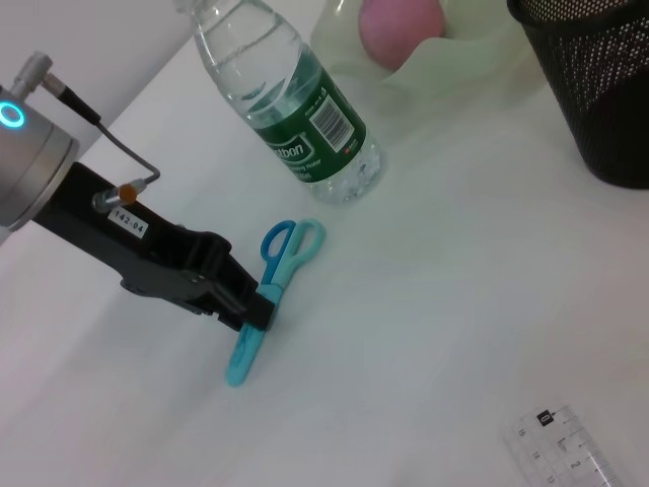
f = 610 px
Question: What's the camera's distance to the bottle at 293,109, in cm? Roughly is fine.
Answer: About 36 cm from the camera.

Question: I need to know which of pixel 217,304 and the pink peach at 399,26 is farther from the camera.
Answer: The pink peach at 399,26 is the farther one.

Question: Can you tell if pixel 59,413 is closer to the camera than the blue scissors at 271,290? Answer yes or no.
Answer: no

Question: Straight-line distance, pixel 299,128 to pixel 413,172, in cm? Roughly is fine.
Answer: roughly 8 cm

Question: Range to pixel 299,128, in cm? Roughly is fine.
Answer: Around 37 cm.

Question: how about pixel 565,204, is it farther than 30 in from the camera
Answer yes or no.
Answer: no

